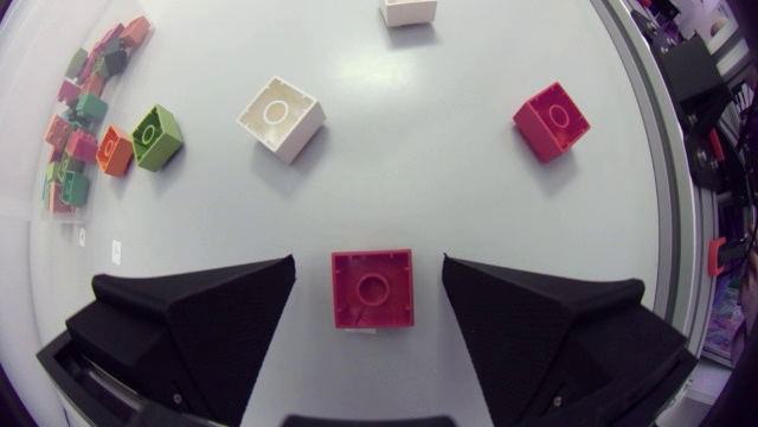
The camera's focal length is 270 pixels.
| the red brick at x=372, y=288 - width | 0.032 metres. |
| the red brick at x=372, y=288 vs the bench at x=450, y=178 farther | The bench. |
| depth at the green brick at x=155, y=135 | 0.132 metres. |
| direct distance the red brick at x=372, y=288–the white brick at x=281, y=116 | 0.089 metres. |
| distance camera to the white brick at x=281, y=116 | 0.121 metres. |
